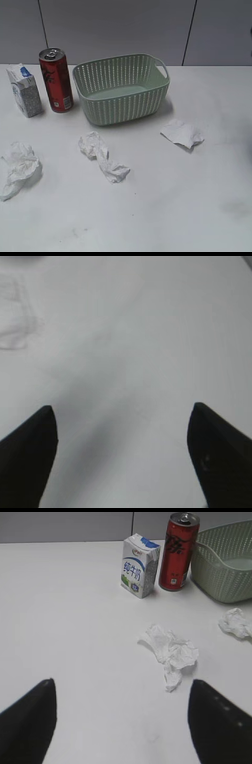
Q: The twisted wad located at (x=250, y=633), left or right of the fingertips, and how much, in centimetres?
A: I'd say 22.6 centimetres to the right.
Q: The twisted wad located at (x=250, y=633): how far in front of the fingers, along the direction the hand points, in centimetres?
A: Roughly 32.1 centimetres.
